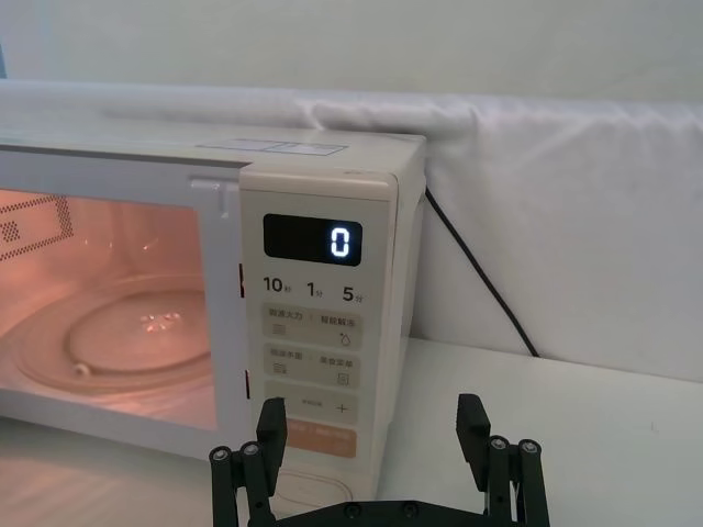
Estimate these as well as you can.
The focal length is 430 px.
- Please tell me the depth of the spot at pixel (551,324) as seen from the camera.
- 20.0 inches.
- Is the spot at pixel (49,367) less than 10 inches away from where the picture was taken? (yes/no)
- No.
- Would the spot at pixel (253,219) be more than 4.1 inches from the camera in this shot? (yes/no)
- Yes.
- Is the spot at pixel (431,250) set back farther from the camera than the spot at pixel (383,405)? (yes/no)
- Yes.
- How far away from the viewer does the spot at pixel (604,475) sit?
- 14.4 inches.
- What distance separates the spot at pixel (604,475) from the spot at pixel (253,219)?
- 14.3 inches.
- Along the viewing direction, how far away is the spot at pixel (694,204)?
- 16.7 inches.
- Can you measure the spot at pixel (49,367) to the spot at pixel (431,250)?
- 15.8 inches.
